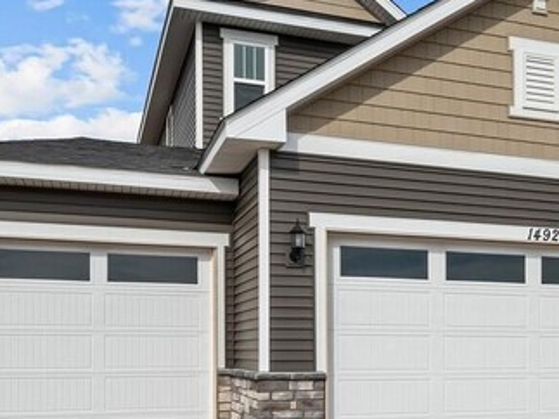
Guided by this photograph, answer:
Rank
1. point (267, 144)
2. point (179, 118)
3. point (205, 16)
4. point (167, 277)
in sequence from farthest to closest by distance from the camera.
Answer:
point (179, 118) > point (205, 16) > point (167, 277) > point (267, 144)

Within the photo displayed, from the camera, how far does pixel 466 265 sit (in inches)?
361

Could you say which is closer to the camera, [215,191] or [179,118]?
[215,191]

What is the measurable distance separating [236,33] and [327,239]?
4821mm

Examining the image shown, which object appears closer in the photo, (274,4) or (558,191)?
(558,191)

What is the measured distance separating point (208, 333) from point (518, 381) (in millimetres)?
3458

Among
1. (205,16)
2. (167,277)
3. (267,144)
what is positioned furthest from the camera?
(205,16)

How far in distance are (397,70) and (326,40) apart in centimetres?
399

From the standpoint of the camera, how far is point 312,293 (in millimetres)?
8528

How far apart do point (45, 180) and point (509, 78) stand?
4990 millimetres

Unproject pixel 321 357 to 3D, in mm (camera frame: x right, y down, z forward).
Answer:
(403, 1430, 8468)

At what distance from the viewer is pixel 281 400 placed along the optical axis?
27.3 feet

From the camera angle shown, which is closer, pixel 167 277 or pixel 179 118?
pixel 167 277

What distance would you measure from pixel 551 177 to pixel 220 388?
4328 millimetres

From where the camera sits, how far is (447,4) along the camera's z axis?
29.3 feet

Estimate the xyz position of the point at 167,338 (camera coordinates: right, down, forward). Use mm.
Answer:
(-1223, 1417, 9833)

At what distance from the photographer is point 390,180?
349 inches

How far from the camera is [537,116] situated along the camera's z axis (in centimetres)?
934

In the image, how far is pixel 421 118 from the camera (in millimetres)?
8999

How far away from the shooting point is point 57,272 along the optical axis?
31.3 feet

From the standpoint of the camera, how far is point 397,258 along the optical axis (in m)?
8.96

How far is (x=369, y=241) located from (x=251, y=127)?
170cm

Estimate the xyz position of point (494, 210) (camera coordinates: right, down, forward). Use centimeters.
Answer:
(229, 1, 915)
